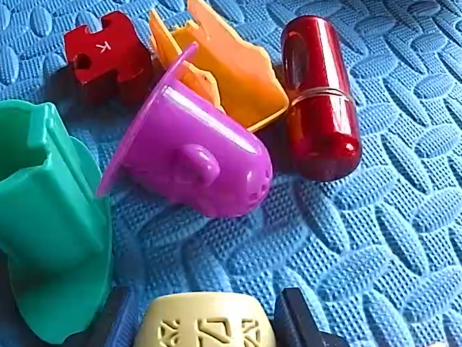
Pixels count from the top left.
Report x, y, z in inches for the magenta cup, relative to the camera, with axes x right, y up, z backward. (-0.1, 0.5, -4.6)
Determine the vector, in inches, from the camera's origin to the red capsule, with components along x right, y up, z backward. (1.6, 1.2, -5.5)
